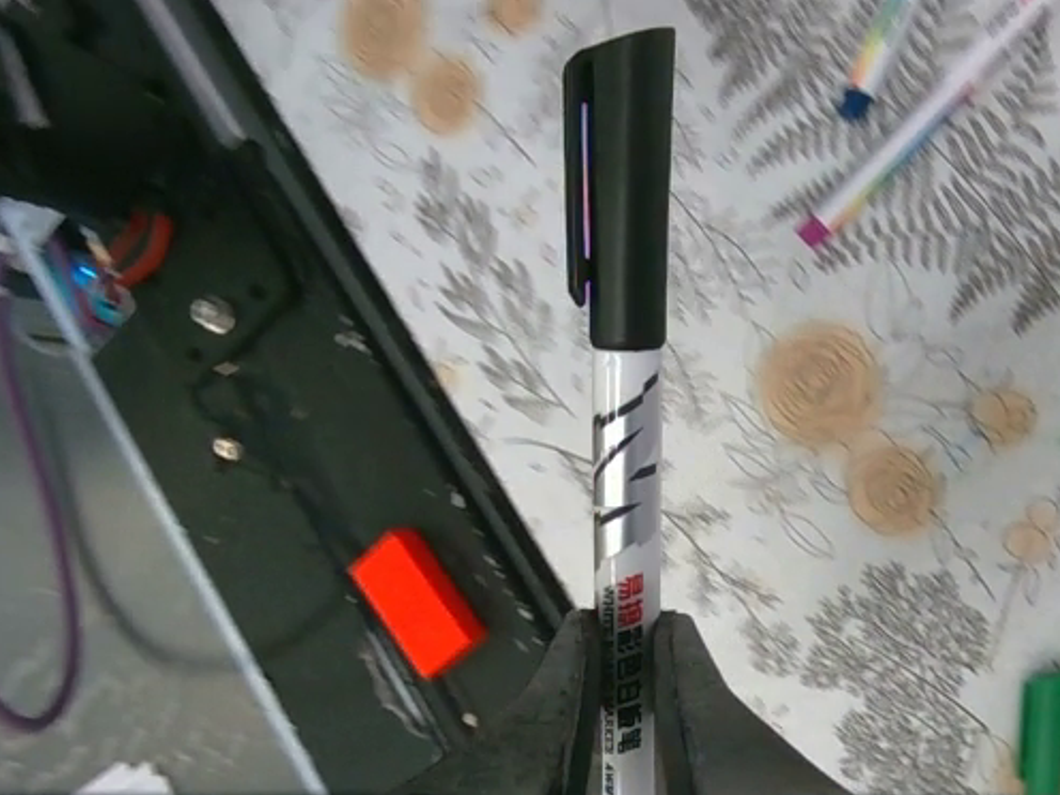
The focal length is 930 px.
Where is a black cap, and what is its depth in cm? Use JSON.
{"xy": [622, 73], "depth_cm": 11.9}
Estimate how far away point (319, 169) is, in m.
0.36
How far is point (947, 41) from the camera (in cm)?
27.7
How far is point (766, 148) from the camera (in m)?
0.30
